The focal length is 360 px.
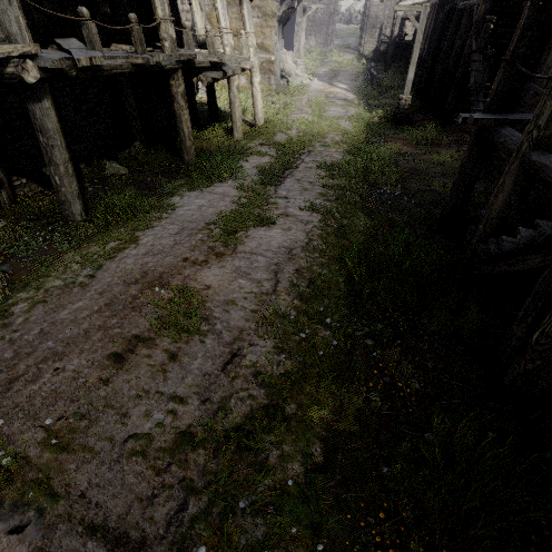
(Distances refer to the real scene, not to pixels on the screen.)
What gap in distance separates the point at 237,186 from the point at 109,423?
6843 mm

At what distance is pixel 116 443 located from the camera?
3.14 metres

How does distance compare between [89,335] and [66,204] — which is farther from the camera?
[66,204]

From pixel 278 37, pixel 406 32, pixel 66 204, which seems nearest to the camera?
pixel 66 204

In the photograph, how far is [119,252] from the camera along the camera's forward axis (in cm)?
604

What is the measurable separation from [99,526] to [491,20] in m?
20.1

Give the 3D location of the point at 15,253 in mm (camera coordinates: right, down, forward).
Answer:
(-4450, -367, 6264)

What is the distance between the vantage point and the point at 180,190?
8974mm

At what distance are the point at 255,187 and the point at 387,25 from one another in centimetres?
4359

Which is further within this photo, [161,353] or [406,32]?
[406,32]

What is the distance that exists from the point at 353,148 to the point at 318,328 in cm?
1024

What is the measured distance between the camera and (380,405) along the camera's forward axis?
12.4ft

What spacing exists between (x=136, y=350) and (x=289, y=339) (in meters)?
1.83

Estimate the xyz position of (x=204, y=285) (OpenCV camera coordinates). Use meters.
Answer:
(-1.07, 0.16, 5.39)

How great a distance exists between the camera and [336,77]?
99.5ft

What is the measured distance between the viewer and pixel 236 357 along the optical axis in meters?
4.10

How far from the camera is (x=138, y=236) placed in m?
6.49

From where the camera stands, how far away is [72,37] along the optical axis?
380 inches

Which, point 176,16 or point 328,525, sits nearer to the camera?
point 328,525

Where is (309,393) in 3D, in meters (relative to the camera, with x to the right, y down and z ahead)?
(0.37, 1.28, 3.78)

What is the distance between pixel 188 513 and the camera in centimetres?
264

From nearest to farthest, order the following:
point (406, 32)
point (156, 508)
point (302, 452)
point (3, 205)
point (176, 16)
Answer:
1. point (156, 508)
2. point (302, 452)
3. point (3, 205)
4. point (176, 16)
5. point (406, 32)

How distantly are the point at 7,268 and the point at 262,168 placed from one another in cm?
686
